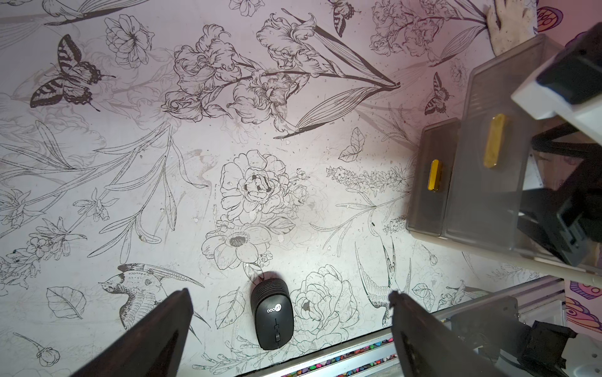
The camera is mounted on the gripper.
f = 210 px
<question>Distance of the black mouse @ <270, 300> from the gripper fingertips (centimetres)? Answer in JSON.</question>
<answer>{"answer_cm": 22.8}</answer>
